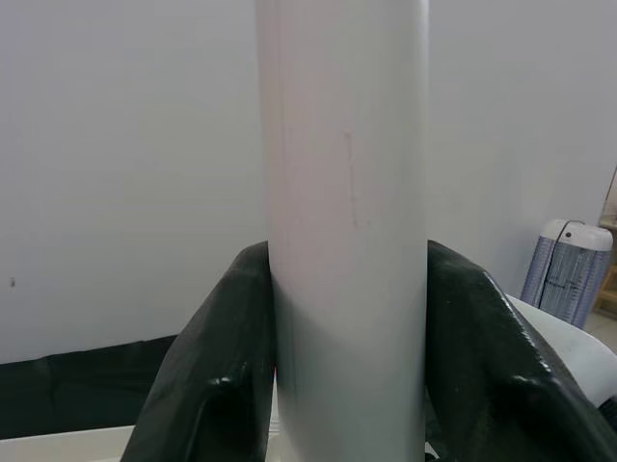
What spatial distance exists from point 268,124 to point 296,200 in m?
0.02

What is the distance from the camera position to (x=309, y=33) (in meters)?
0.07

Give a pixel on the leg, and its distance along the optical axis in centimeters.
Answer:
(348, 242), 6.8 centimeters

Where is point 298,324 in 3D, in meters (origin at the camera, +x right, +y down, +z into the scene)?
(-0.003, 0.017, 0.072)

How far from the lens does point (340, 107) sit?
6.6cm

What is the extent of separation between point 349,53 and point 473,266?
0.147ft

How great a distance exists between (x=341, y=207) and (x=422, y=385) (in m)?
0.04

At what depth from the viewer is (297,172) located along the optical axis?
69 mm

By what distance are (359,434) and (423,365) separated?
0.02 metres

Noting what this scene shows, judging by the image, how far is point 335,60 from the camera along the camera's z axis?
0.07 m

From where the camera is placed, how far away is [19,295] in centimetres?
44.9

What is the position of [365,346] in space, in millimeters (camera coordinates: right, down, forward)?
(10, 21, 70)

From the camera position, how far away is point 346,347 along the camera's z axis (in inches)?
2.75

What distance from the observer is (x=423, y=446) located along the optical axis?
0.273 ft

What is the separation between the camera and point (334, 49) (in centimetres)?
6.5
